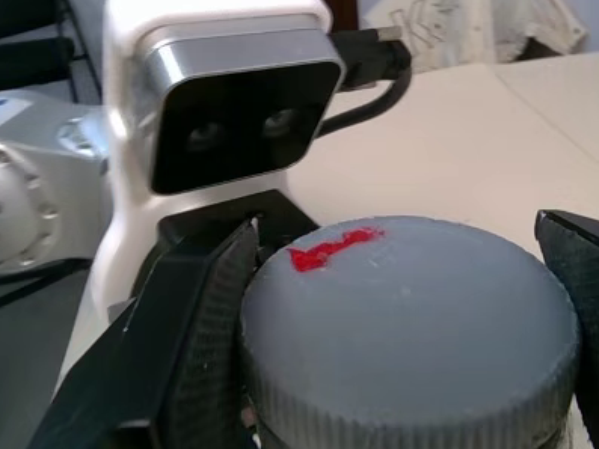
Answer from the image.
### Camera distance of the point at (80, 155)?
about 21.8 cm

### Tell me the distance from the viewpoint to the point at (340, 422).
about 7.0 cm

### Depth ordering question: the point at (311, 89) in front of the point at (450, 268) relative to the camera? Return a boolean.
false

